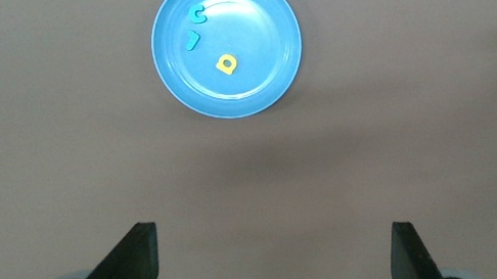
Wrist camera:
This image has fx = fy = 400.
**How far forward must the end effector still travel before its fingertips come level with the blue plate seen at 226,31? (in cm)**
Something like 38.9 cm.

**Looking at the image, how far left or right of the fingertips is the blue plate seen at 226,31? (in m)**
Probably 0.092 m left.

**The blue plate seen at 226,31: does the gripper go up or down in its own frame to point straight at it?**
The gripper should go up.

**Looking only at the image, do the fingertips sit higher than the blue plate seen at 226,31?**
No.

